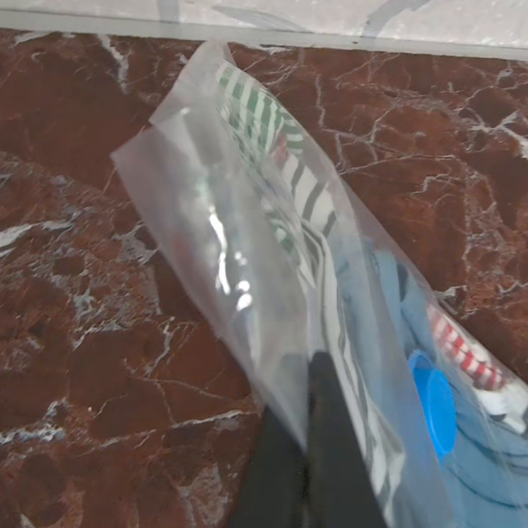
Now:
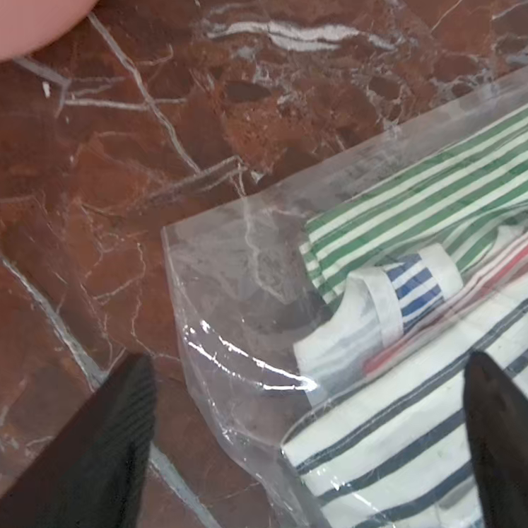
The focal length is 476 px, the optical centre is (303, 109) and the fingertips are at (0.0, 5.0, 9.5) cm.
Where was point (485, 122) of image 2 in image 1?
[172, 251]
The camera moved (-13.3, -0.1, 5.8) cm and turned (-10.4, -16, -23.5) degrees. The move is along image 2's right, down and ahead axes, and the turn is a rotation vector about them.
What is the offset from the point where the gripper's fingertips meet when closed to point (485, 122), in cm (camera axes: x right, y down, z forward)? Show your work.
Match in image 1: (172, 251)
Lens distortion: small
With the camera's turn undone = (172, 251) rotated by (10.4, 16, 23.5) degrees = (282, 125)
Parallax in x = 282 - 485 = -203 px
Pixels from centre = 282 - 303 = -21 px
Depth = (focal length * move right - pixels from centre * move ahead) / parallax = (476 * (-13.3) - (-21) * 5.8) / (-203) = (-6330.8 - (-121.8)) / (-203) = -6209 / (-203) = 30.6 cm
Right of the camera = (x - centre x) * depth / focal length = (485 - 303) * 30.6 / 476 = 11.7 cm
Down from the camera = (y - centre y) * depth / focal length = (122 - 109) * 30.6 / 476 = 0.8 cm
Offset = (right, down, depth) - fingertips = (11.7, 0.8, 30.6) - (0.0, 5.0, 9.5) = (11.7, -4.2, 21.1) cm
Would closing now pinch that exact spot? no
